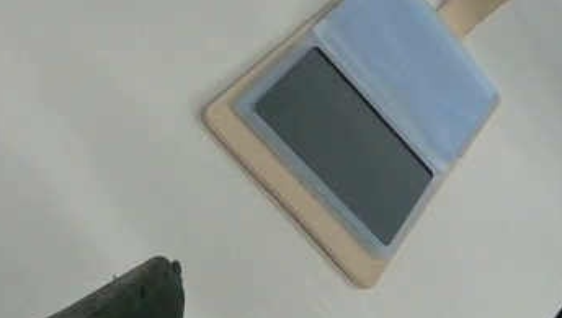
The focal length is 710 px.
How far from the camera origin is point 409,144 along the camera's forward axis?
1.110 ft

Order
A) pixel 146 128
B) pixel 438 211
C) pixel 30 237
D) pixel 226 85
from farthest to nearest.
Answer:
pixel 438 211, pixel 226 85, pixel 146 128, pixel 30 237

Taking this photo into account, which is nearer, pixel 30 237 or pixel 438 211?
pixel 30 237

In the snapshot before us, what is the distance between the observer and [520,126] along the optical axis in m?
0.397

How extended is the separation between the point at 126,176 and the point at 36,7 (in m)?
0.072

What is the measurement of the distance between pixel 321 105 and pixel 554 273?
16.6cm

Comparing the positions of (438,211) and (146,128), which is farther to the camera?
(438,211)

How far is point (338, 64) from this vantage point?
0.334m

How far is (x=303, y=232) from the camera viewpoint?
0.302m

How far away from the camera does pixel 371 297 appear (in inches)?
12.11

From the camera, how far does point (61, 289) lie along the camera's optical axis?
0.249 metres

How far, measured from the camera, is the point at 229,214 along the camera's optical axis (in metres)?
0.289

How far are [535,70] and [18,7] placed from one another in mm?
291

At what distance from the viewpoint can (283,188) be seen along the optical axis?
30.0 cm

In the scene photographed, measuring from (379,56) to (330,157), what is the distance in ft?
0.222

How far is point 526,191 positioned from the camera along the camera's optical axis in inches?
15.03

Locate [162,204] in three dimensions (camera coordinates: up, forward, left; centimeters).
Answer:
(-1.8, 27.7, 4.4)

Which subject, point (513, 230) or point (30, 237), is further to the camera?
point (513, 230)

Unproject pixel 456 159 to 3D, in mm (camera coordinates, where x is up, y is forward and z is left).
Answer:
(0, 357, -91)

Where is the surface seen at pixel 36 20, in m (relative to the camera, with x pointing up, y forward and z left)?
(0.051, 0.278, 0.089)

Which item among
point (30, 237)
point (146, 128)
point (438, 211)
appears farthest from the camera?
point (438, 211)

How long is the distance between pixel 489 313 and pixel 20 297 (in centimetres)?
21.3
